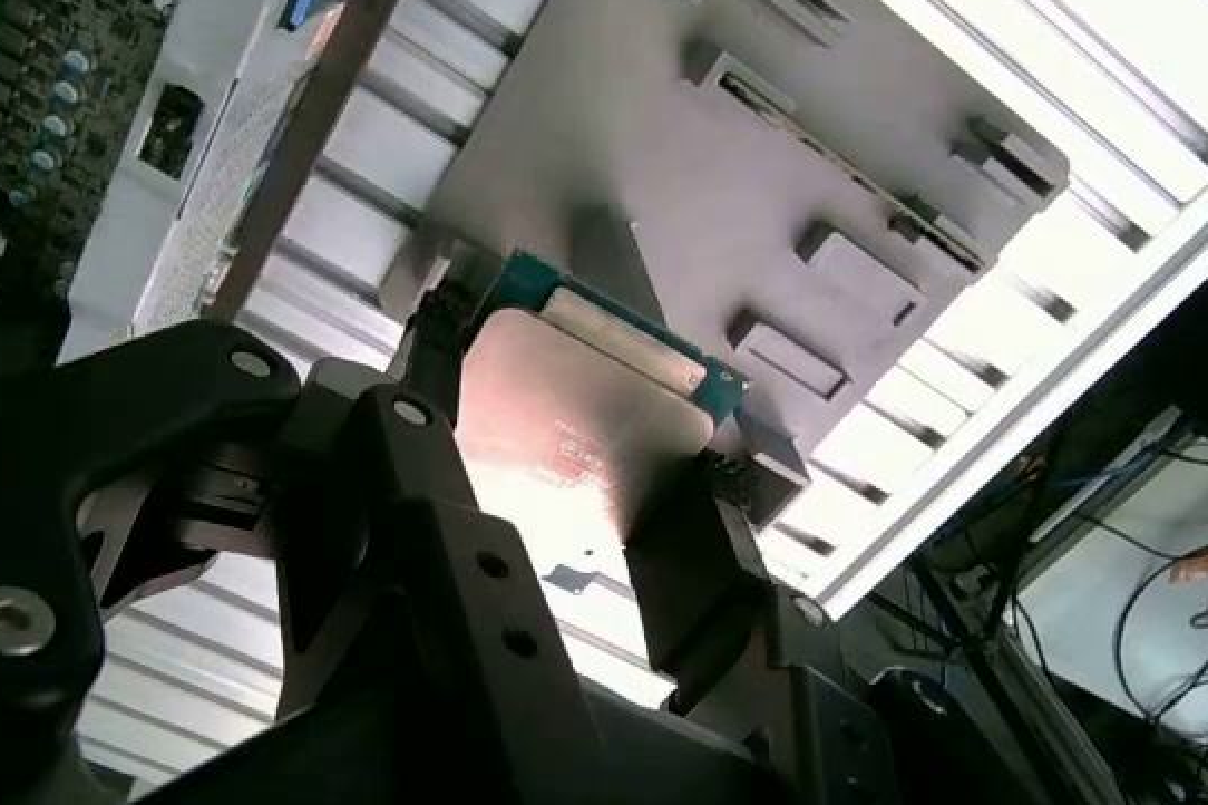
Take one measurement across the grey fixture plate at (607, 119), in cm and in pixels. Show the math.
True span ≈ 21.5 cm
Edges: (505, 78), (928, 327)
Apparent span = √((928 − 505)² + (327 − 78)²) = 491 px
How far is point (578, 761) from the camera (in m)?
0.069
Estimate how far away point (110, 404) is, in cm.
8.8
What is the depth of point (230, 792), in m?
0.063
